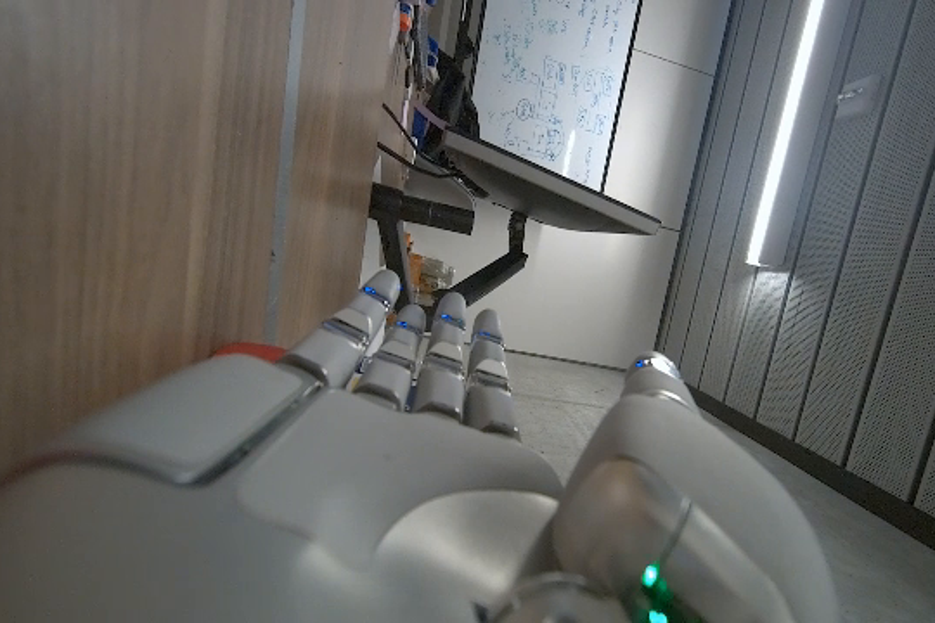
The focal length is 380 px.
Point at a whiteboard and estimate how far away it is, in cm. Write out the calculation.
Location: (553, 42)
Edge pixels: (476, 67), (619, 95)
Span in pixels = √((619 - 476)² + (95 - 67)²) = 146 px
Real span ≈ 74.1 cm
Depth = focal length · real span / span in pixels = 380 · 74.1 / 146 = 192.9 cm
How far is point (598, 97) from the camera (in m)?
1.979
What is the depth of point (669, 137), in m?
2.303
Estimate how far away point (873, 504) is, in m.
1.243
